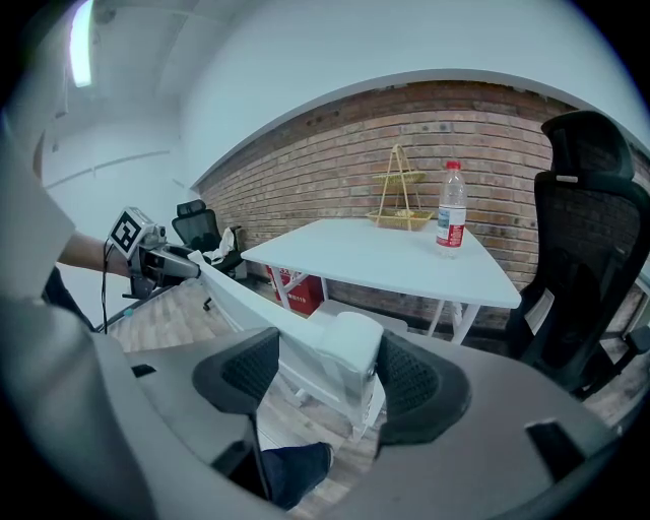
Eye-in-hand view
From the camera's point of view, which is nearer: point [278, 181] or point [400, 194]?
point [400, 194]
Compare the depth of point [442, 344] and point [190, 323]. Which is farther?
point [190, 323]
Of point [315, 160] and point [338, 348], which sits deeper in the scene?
point [315, 160]
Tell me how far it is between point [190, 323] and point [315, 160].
1820 mm
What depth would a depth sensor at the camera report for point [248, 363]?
64 mm
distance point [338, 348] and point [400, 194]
797 mm
